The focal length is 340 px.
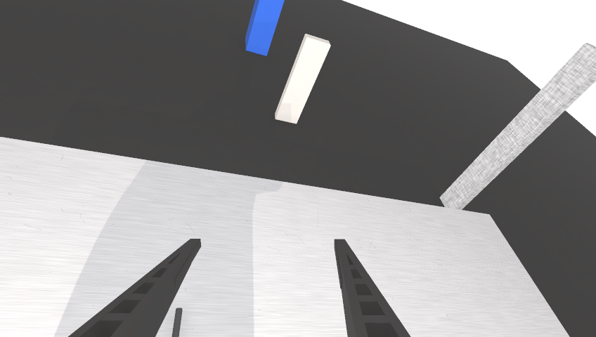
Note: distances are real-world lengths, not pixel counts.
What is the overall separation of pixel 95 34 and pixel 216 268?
2020 millimetres

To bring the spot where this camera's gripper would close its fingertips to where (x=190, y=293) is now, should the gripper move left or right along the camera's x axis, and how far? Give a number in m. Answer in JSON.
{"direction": "left", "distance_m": 0.104}

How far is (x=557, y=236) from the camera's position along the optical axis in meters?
2.111

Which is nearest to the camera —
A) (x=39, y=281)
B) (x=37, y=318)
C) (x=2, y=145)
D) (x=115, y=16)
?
(x=37, y=318)

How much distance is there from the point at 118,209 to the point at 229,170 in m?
1.111

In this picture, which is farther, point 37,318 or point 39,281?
point 39,281

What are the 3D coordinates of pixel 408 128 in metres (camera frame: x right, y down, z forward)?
(0.791, -0.289, 2.451)

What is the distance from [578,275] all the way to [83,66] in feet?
9.283

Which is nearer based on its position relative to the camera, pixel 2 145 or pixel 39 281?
pixel 39 281

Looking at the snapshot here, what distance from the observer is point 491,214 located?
79.66 inches

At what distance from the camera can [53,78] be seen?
5.066 ft

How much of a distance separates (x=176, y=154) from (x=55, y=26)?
109.8 centimetres

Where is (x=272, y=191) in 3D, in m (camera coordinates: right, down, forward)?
(-0.040, 0.035, 0.531)

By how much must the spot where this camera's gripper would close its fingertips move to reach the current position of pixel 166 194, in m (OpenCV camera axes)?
(-0.160, 0.000, 0.297)

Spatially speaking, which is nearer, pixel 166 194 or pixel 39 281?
pixel 39 281

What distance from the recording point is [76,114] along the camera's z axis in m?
1.440

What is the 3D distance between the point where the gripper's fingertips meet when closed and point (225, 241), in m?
0.294

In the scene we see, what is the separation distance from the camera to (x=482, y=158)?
1.718 meters

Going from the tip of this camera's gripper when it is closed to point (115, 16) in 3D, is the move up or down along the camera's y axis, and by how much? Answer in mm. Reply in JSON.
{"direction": "up", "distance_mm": 977}

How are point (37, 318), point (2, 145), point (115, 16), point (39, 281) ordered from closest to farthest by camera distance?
point (37, 318) → point (39, 281) → point (2, 145) → point (115, 16)

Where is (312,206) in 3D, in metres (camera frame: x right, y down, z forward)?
(0.023, 0.060, 0.538)

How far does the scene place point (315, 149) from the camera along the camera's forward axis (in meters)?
1.869

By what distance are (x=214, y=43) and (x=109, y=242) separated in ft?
7.188

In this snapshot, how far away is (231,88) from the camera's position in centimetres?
200.2

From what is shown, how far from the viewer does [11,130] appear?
50.18 inches

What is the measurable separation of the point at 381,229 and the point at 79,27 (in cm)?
210.5

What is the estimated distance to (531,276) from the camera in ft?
5.703
